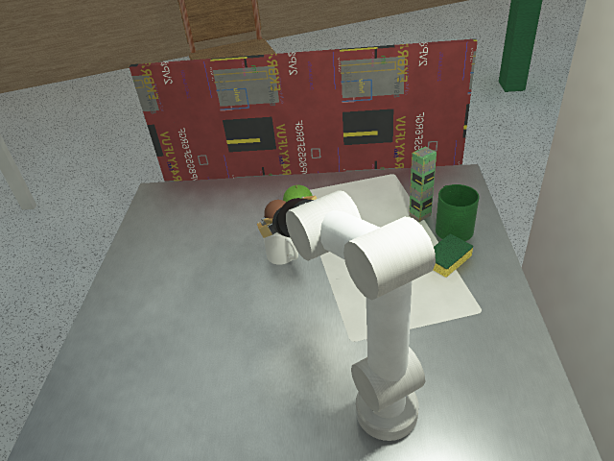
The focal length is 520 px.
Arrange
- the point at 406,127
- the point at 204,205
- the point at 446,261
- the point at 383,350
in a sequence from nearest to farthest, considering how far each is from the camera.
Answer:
the point at 383,350 → the point at 446,261 → the point at 204,205 → the point at 406,127

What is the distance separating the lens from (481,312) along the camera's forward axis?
106.7 centimetres

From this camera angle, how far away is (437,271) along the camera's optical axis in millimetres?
1158

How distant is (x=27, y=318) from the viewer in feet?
6.730

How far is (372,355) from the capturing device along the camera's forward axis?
78.0cm

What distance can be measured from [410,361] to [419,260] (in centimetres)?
23.5

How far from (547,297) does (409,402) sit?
33.40 inches

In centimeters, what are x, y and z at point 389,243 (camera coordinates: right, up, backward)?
(10.3, -1.6, -64.6)

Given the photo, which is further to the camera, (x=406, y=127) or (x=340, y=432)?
(x=406, y=127)

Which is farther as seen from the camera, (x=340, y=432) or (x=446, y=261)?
(x=446, y=261)

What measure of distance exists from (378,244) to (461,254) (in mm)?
574

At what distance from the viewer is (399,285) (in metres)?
0.662

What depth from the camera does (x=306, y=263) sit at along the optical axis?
1225 mm

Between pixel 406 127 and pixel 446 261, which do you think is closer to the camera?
pixel 446 261

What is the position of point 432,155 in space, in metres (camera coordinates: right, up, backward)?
(0.289, 0.174, -1.199)

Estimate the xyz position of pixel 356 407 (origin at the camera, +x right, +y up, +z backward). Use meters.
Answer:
(0.085, -0.303, -0.890)

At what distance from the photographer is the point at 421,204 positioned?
1.271 m

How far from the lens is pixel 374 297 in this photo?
2.160 ft

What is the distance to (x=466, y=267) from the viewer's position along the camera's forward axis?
1.170 meters

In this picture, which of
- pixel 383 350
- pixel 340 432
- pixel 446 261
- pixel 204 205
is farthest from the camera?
pixel 204 205

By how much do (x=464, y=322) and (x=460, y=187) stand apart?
1.134ft

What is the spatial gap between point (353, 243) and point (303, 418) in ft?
1.362

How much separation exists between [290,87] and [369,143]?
31.6 cm
